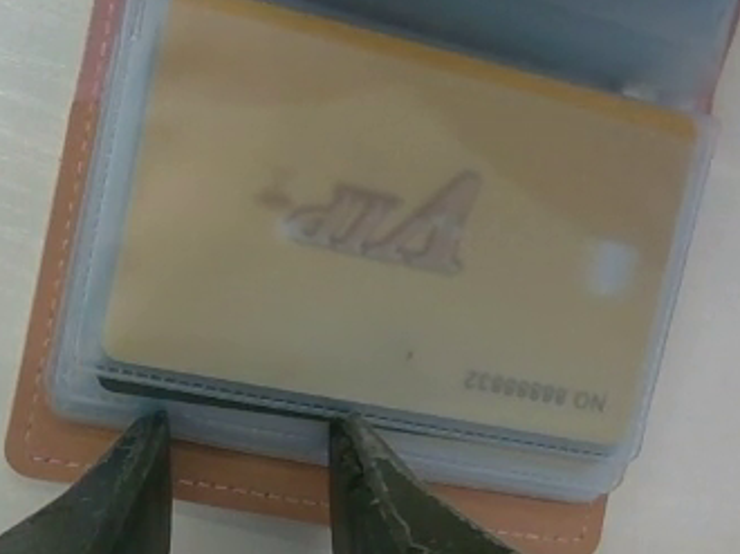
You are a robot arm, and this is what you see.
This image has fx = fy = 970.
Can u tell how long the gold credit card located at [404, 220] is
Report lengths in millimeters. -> 86 mm
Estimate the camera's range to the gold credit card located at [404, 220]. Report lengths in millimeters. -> 145 mm
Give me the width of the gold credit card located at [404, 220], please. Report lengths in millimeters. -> 54 mm
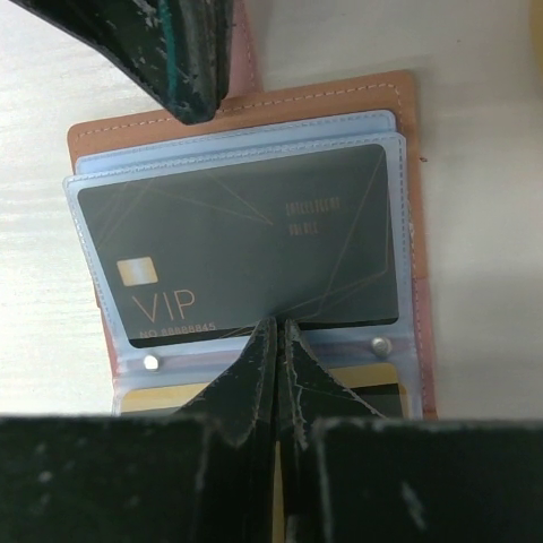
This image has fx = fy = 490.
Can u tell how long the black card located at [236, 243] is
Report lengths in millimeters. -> 85 mm
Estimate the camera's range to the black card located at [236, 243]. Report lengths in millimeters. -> 139 mm
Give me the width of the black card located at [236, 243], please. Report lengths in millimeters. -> 51 mm
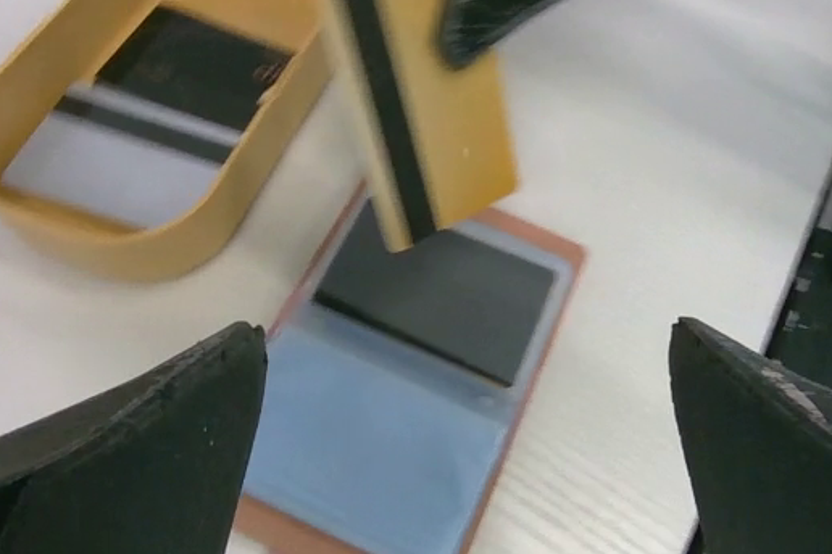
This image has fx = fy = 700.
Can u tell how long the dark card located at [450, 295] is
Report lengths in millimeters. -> 83 mm
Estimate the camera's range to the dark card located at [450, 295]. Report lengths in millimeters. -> 274 mm
